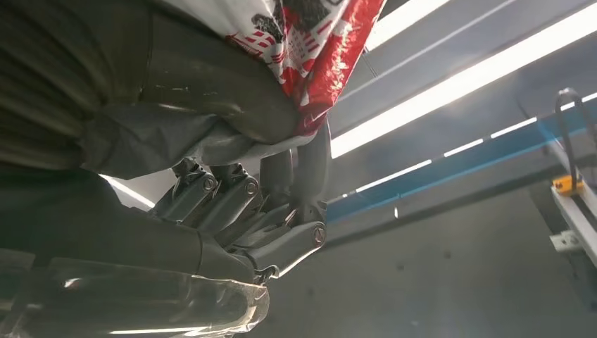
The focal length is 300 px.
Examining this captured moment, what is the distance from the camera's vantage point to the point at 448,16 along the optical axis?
83.35 inches

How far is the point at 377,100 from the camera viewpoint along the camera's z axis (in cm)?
251.9

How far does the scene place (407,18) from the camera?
226.0 cm

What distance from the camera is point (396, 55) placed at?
2.366m

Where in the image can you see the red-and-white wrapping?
(310,36)

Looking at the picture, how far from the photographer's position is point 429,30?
220.2cm
